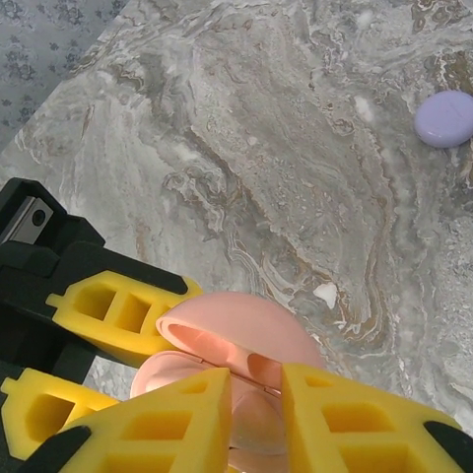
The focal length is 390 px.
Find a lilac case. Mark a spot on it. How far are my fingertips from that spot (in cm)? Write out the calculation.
Where the fingertips would meet: pixel (255, 382), depth ≈ 9.3 cm
Lilac case: pixel (447, 118), depth ≈ 30.9 cm
Forward = object depth - fingertip depth = 30.9 - 9.3 = 21.6 cm
Right of the fingertips ≈ 15.8 cm
Down from the fingertips ≈ -13.1 cm
Total distance = √(forward² + right² + down²) = √(21.6² + 15.8² + (-13.1)²) = 29.8 cm
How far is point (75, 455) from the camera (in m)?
0.06
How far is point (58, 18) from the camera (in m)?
0.58
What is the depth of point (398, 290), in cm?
30.0
